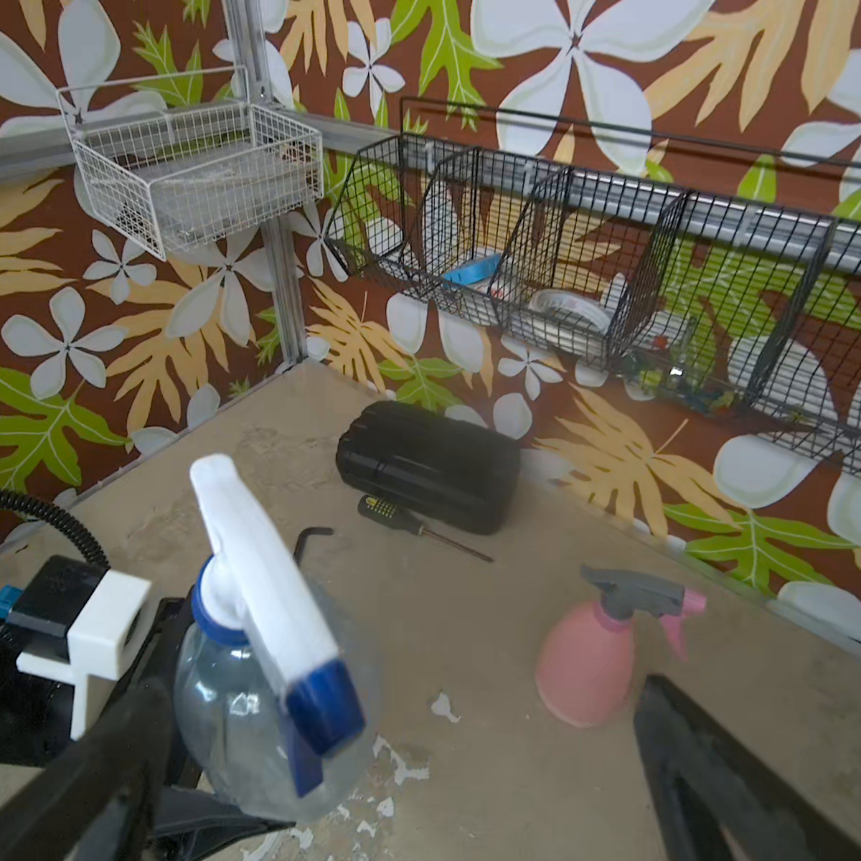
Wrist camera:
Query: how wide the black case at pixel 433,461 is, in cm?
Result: 14.1 cm or so.
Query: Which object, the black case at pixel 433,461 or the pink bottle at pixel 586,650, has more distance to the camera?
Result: The more distant is the black case.
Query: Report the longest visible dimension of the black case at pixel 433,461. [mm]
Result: 245 mm or so.
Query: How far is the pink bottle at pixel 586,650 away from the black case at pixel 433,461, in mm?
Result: The distance is about 290 mm.
